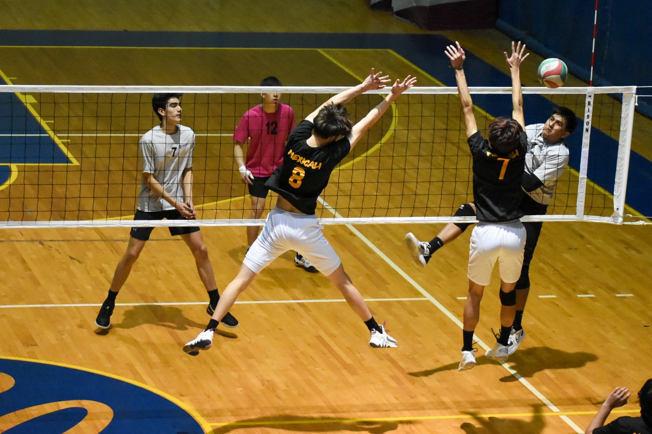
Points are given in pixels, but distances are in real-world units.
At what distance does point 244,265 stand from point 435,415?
2.23 meters

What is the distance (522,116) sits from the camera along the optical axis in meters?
14.8

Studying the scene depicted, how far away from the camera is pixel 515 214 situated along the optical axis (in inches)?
588

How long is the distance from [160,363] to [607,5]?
62.8ft

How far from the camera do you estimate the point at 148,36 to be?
39.6 metres

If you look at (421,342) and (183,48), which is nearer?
(421,342)

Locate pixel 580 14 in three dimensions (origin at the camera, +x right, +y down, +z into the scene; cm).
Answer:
(496, -395, 3519)

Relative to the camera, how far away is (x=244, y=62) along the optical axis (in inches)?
1437

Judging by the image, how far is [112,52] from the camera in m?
36.7

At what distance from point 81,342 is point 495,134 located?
508cm

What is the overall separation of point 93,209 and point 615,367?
8.21 metres

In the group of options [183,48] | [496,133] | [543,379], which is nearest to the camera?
[496,133]

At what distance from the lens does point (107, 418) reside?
587 inches

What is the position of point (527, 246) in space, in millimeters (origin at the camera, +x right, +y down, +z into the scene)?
(1863, 273, 16719)

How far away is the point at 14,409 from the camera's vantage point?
49.1ft

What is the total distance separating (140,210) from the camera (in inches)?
672

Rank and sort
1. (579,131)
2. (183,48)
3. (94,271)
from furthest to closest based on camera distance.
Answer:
(183,48)
(579,131)
(94,271)

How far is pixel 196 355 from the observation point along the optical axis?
16453 mm

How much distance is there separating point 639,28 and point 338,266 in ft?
61.8

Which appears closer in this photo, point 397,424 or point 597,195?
point 397,424

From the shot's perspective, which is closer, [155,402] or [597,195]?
[155,402]

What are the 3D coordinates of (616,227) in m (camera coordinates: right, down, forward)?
(3.89, 0.14, 24.22)

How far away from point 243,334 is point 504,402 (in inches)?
122
